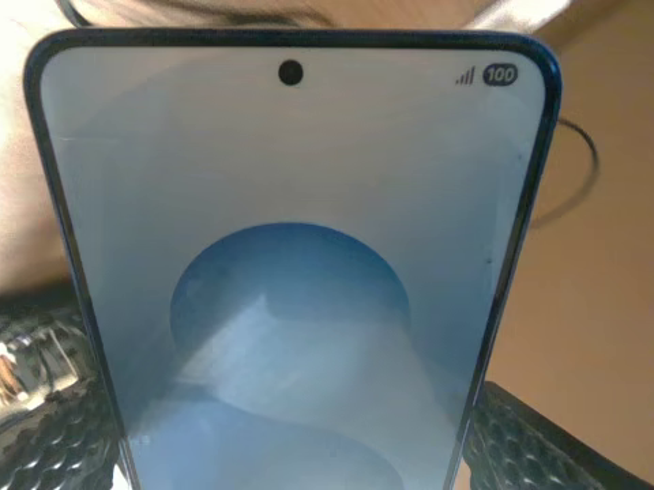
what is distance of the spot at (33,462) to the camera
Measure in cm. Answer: 6.2 centimetres
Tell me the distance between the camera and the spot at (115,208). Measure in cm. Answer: 6.6 centimetres
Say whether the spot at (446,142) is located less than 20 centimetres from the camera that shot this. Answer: Yes
